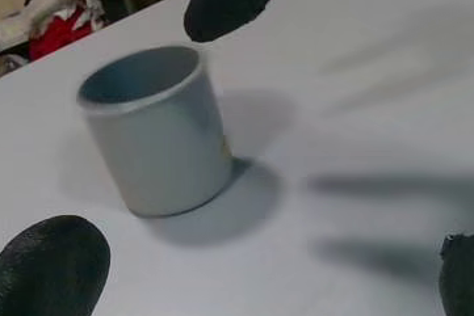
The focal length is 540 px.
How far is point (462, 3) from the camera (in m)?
0.45
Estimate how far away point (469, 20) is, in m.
0.42
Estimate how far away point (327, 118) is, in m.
0.36
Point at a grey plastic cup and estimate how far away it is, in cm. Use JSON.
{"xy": [149, 105], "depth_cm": 27.7}
